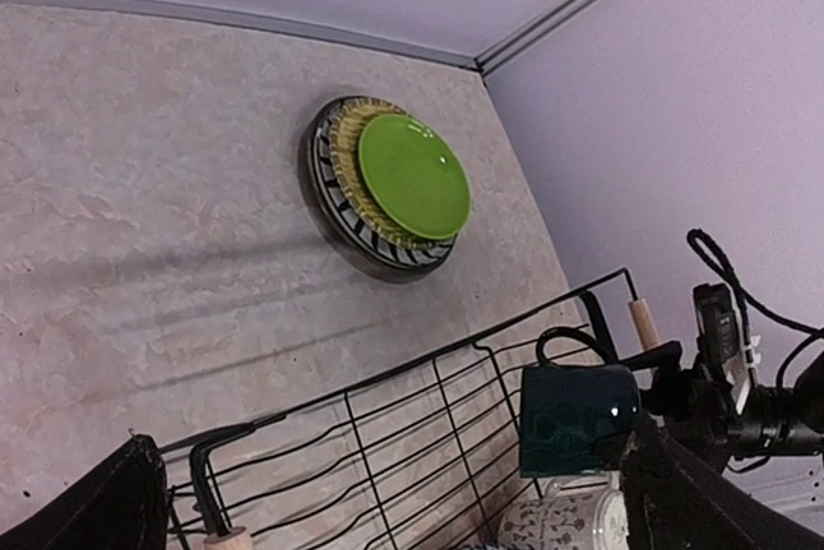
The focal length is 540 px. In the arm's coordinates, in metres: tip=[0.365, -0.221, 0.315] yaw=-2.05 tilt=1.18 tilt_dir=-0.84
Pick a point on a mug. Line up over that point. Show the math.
Mug: pixel (577, 524)
Going straight down, the gripper lands at: (89, 476)
Gap right in the image: about 0.382 m
Gap up in the image: about -0.031 m
Image right, in the arm's axes = (cos(yaw), sin(yaw)) = (cos(-2.05), sin(-2.05)) = (-0.461, -0.887)
Image up, in the arm's axes = (-sin(yaw), cos(yaw)) = (0.887, -0.461)
Move = gap right * image right + gap up * image up = 0.382 * (-0.461, -0.887) + (-0.031) * (0.887, -0.461) = (-0.204, -0.325) m
New position = tip + move = (0.365, -0.221) + (-0.204, -0.325) = (0.161, -0.546) m
Distance to move = sqrt((-0.204)^2 + (-0.325)^2) = 0.384 m
Lined up to begin with (within 0.02 m)? 0.384 >= 0.02, so no
